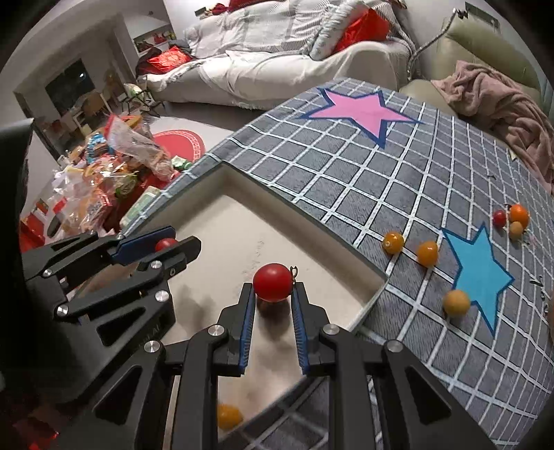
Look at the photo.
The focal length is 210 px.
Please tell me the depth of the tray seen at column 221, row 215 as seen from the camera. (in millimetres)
227 millimetres
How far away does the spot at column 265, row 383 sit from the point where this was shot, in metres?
0.134 metres
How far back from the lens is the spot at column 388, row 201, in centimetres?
20.5 centimetres
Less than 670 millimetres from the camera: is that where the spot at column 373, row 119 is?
yep
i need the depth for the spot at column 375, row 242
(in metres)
0.184 metres
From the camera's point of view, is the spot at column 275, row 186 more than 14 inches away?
nope
